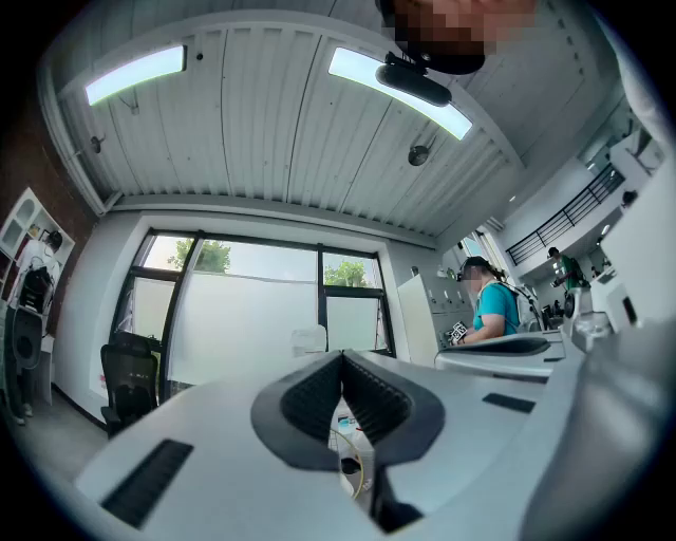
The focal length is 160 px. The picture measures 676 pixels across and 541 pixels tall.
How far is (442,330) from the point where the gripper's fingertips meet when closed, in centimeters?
165.8

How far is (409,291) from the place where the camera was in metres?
1.696

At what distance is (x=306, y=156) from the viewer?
140.0 centimetres

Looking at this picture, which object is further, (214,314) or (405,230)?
(405,230)

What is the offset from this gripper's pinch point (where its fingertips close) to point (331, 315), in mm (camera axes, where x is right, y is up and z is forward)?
(-89, -486, 1750)

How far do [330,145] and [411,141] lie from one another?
0.820m

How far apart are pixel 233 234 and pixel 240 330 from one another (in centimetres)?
125.5

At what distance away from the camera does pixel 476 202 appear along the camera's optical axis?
184.5 centimetres

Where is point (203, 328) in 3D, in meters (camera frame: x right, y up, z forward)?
(-1.456, -0.626, 1.365)

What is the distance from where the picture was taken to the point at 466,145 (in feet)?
3.900

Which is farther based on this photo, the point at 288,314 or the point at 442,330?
the point at 288,314

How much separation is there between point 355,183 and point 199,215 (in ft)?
6.452

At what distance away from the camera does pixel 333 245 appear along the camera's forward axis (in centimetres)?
225.4

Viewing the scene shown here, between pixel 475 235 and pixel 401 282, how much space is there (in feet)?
16.351

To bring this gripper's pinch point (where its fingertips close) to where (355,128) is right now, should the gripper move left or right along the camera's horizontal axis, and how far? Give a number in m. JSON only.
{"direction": "right", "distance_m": 0.153}

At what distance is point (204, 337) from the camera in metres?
1.329

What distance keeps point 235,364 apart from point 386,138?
2.709m

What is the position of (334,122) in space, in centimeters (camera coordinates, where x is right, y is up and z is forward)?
(-3.2, 132.4, 111.3)

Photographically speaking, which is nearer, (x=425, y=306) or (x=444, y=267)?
(x=425, y=306)

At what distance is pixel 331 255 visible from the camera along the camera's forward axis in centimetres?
225.9

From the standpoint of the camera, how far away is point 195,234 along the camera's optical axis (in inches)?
68.08

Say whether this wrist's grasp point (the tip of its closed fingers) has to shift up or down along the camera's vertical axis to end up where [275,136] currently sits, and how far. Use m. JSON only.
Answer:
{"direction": "up", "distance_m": 1.305}

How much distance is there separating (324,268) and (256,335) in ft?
3.837

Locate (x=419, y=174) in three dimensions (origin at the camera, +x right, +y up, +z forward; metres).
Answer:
(0.969, 1.133, 1.596)

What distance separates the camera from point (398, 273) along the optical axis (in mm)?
2048
